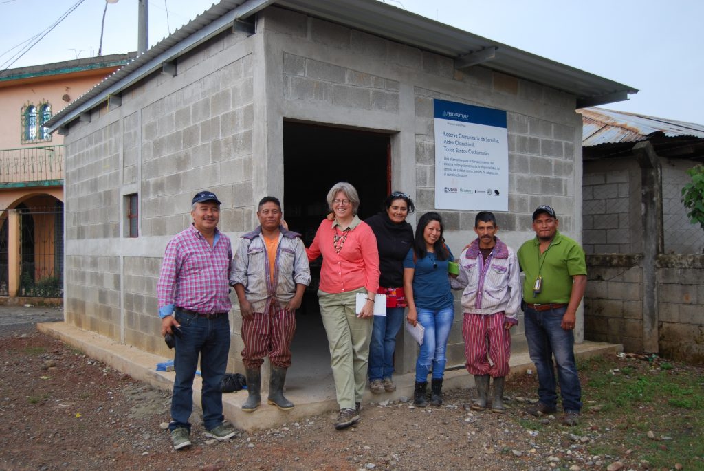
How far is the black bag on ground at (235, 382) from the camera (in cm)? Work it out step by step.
Edge pixels: (221, 384), (246, 384)
Actual size: about 22.0 cm
Size in the image = 246 - 221 = 25 px
Focal length: about 580 px
Depth = focal length * actual size / size in the image = 580 * 22.0 / 25 = 510.4 cm
